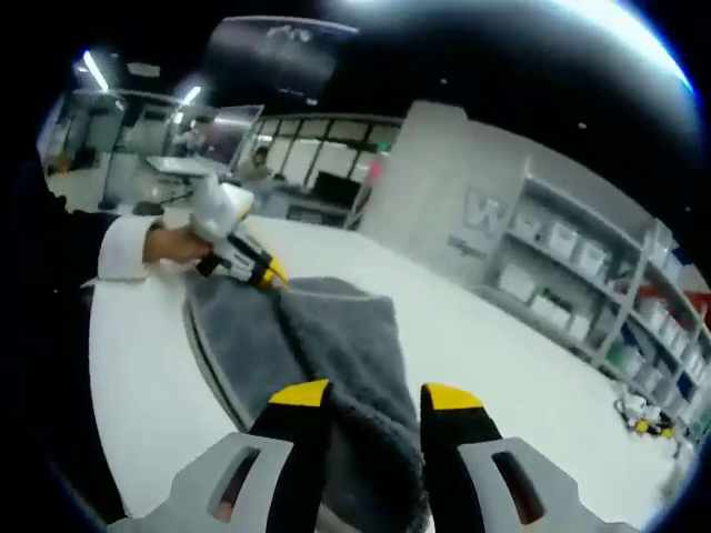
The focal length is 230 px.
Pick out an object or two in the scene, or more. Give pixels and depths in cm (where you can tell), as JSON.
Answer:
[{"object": "towel", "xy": [333, 333], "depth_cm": 24.7}, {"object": "white sleeve", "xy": [128, 239]}]

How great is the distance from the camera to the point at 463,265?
268.3 cm

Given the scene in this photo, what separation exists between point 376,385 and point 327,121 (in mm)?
5198

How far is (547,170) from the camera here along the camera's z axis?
2057 mm

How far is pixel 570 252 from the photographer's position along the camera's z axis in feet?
4.932

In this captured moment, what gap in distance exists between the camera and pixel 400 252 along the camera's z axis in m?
3.007

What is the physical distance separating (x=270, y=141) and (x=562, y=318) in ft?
22.031

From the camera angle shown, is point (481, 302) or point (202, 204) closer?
point (202, 204)

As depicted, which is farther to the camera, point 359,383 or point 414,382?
point 414,382

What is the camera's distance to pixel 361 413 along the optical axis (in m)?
0.164

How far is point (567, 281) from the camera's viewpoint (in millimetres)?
2002

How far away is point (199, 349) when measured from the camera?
0.182 meters

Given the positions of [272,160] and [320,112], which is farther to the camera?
[272,160]

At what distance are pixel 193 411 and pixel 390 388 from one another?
184 millimetres

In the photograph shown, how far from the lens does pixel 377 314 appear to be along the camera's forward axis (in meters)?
0.335

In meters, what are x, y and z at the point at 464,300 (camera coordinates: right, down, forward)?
(0.340, 0.089, 0.809)

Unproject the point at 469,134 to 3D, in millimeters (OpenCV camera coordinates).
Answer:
(1268, -1829, 2467)

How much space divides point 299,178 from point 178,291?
16.082 ft
